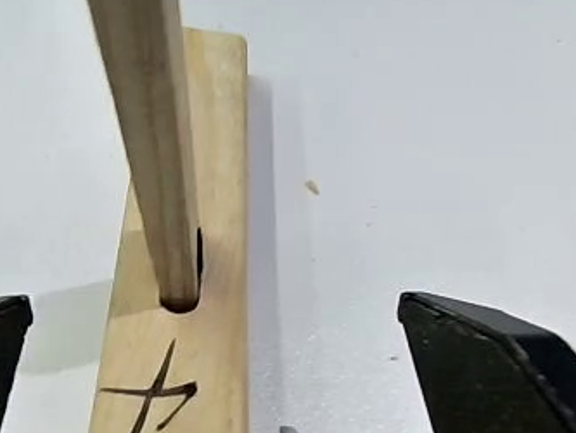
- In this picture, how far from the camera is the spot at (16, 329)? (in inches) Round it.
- Depth: 3 inches.
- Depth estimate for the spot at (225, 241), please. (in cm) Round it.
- Its depth is about 13 centimeters.
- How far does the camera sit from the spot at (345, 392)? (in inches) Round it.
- Approximately 6 inches.
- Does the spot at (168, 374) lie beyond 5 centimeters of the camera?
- yes
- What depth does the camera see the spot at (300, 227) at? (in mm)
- Maybe 178 millimeters.
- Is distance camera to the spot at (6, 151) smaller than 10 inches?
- yes
